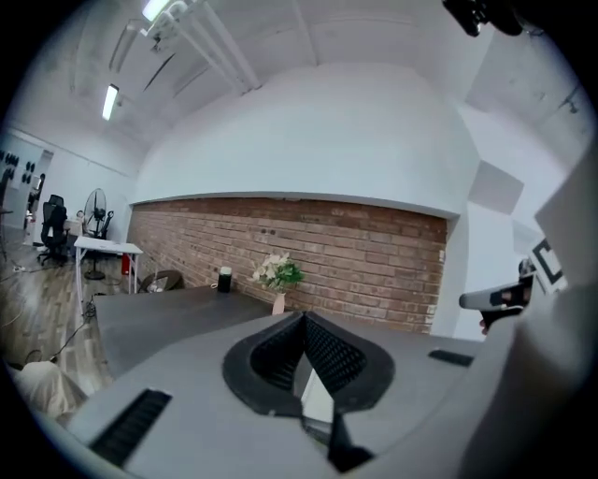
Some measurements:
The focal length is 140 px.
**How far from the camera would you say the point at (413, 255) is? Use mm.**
653mm

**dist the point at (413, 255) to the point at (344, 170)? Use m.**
0.599m

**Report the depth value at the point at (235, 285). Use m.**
0.942m

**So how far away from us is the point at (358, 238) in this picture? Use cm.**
75.5cm

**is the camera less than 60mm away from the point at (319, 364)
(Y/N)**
N

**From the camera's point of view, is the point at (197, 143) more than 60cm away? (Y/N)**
Y

